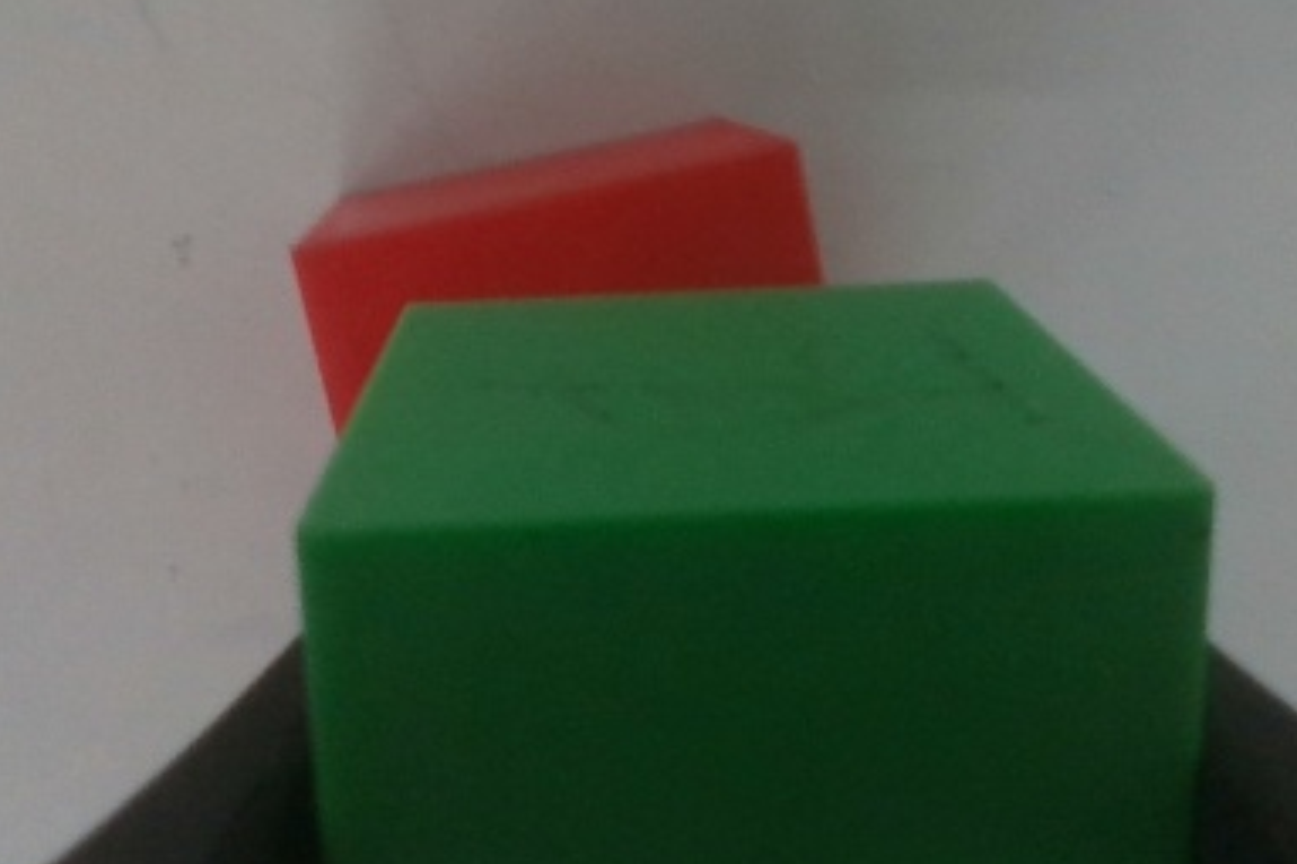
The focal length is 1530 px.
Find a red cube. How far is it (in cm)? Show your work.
Position in the image: (655, 211)
Edges: (311, 320), (800, 173)
Apparent span = sqrt((800 - 311)**2 + (320 - 173)**2) = 511 px
True span ~ 5.2 cm
Distance from the camera = focal length * true span / apparent span = 1530 * 5.2 / 511 = 15.6 cm
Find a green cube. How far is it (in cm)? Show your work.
Position in the image: (750, 547)
Edges: (306, 608), (1203, 608)
Apparent span = 1203 - 306 = 897 px
True span ~ 5.5 cm
Distance from the camera = focal length * true span / apparent span = 1530 * 5.5 / 897 = 9.4 cm
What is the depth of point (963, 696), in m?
0.092
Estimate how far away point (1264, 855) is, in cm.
8.2
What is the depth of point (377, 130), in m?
0.192
